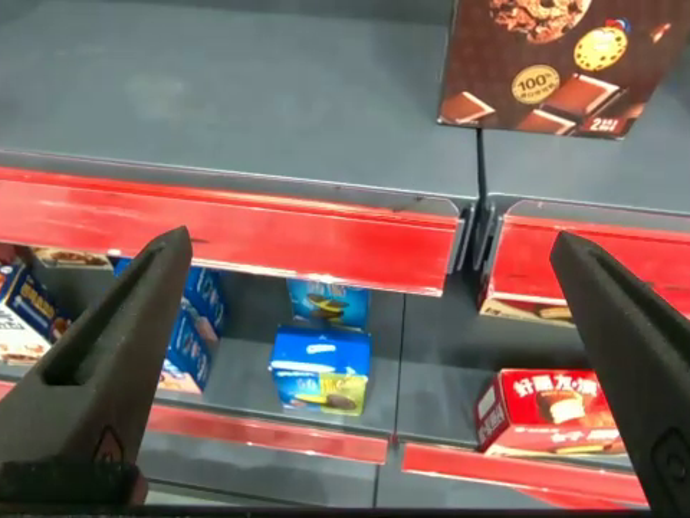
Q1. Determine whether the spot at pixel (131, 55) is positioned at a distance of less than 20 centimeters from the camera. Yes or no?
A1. No

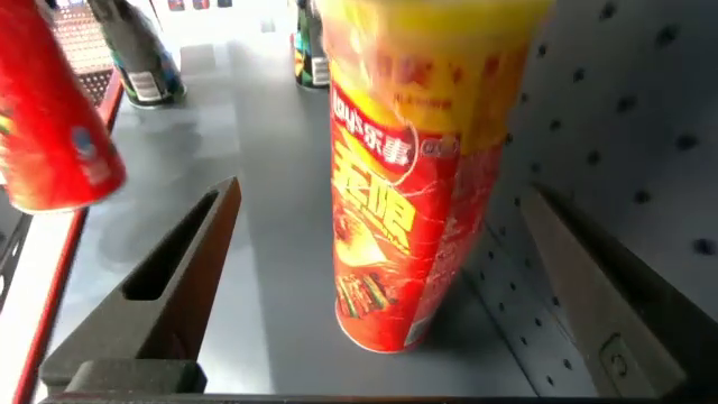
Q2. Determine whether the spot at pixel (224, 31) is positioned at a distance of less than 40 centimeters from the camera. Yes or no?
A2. No

